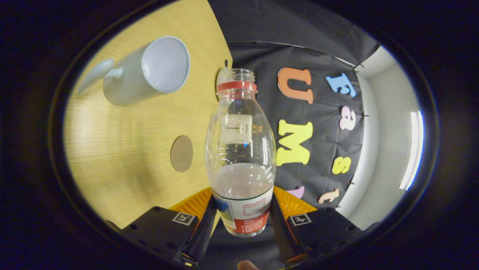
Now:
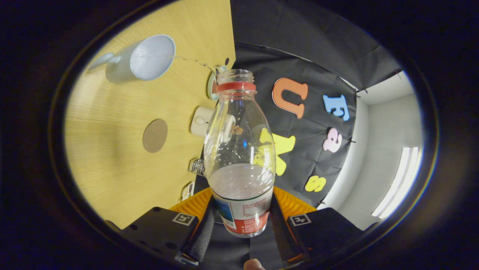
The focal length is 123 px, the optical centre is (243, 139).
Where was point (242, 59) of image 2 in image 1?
[240, 57]
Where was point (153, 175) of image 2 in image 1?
[190, 193]
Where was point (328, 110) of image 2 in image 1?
[335, 90]
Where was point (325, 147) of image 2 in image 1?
[342, 127]
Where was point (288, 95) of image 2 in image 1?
[294, 84]
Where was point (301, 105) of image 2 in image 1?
[309, 91]
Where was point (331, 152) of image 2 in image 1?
[349, 130]
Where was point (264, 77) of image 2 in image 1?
[266, 71]
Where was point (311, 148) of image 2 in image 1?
[330, 130]
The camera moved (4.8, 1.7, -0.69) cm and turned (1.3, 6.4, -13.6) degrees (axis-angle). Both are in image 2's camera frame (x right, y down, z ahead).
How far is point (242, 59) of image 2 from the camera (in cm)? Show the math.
Same point in image 1: (240, 57)
Lens distortion: too large to triangulate
Depth ≈ 76.8 cm
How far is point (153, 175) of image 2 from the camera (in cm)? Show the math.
Same point in image 1: (190, 193)
Lens distortion: too large to triangulate
Depth ≈ 28.1 cm
